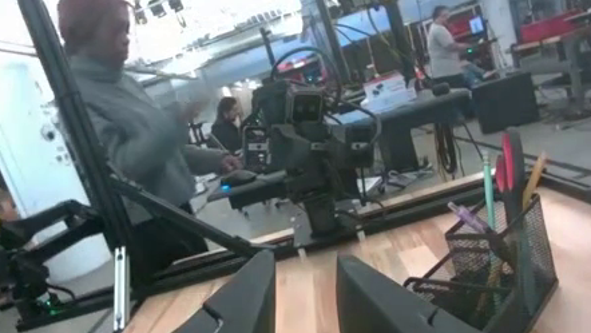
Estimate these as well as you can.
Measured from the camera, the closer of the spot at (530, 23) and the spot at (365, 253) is the spot at (365, 253).
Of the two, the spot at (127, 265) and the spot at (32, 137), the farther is the spot at (32, 137).
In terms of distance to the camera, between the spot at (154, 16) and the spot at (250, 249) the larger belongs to the spot at (154, 16).
